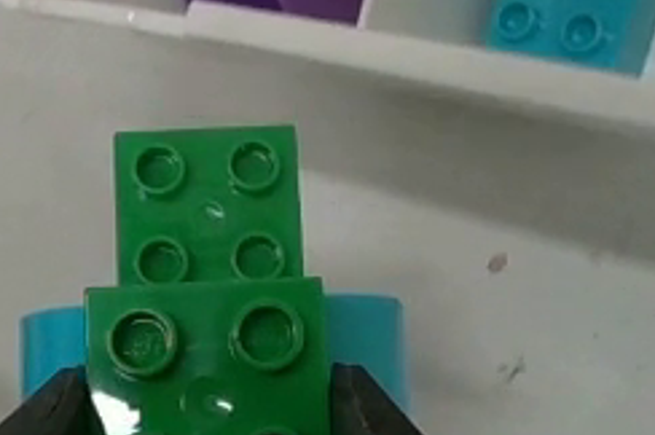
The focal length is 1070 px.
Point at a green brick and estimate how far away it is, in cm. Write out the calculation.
Pixel: (210, 210)
Opposite edges: (116, 209), (298, 202)
Size in the image = √((298 − 116)² + (209 − 202)²) = 182 px
Real size ≈ 2.8 cm
Depth = focal length × real size ÷ size in the image = 1070 × 2.8 ÷ 182 = 16.5 cm
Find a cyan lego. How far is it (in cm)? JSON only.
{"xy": [581, 1], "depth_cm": 23.0}
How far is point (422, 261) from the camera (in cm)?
27.5
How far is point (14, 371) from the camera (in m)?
0.36
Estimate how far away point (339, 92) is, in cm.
29.4
